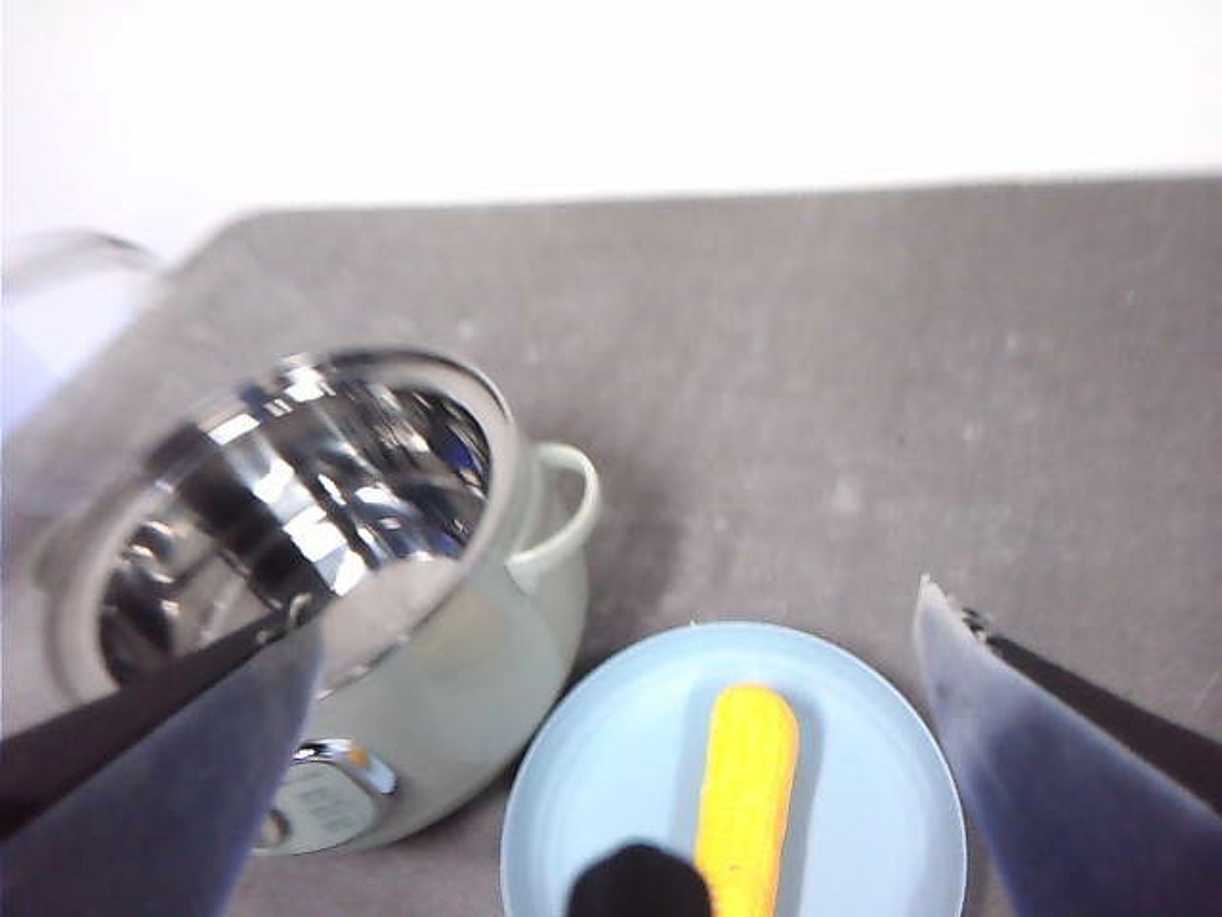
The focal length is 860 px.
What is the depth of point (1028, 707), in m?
0.10
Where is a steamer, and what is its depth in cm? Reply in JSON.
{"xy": [344, 574], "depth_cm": 52.3}
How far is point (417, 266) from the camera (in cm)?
82.1
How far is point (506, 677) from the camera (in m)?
0.39
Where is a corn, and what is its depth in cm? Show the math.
Pixel: (749, 774)
Endpoints: (702, 795), (789, 807)
Span in pixels = √((789 − 702)² + (807 − 795)²) = 88 px
Physical span ≈ 3.7 cm
Distance = focal length × physical span / span in pixels = 860 × 3.7 / 88 = 36.2 cm
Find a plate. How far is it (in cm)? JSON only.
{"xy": [860, 765], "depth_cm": 39.3}
